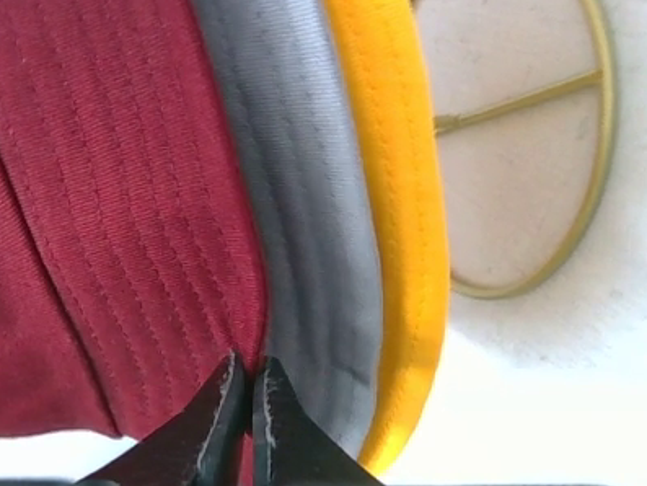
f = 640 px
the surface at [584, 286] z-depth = 22.3 centimeters
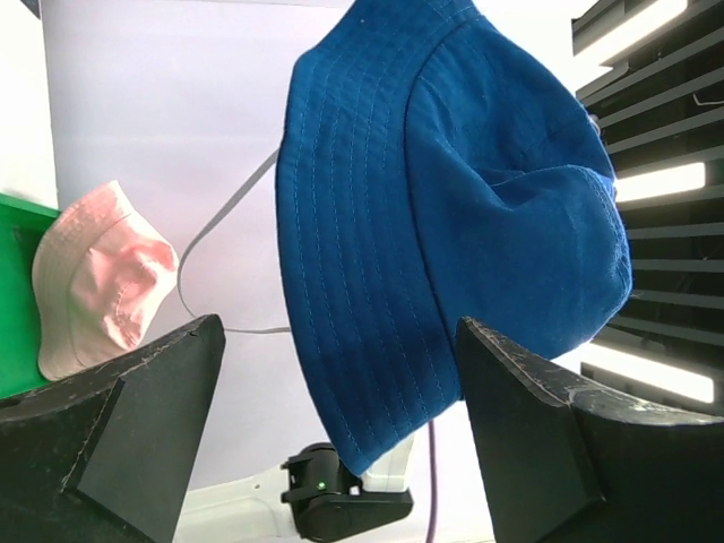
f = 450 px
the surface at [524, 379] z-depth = 8.9 centimeters
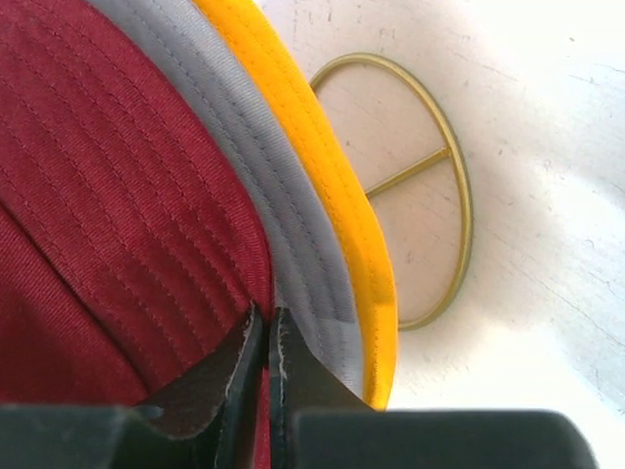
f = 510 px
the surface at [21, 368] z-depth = 15.5 centimeters
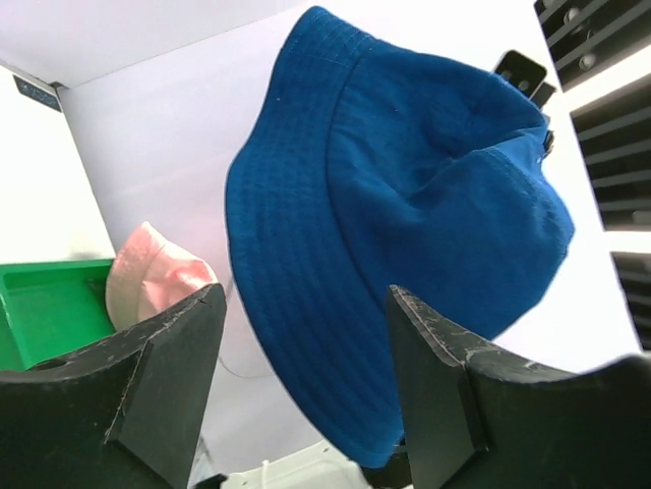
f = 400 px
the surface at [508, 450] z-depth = 5.8 centimeters
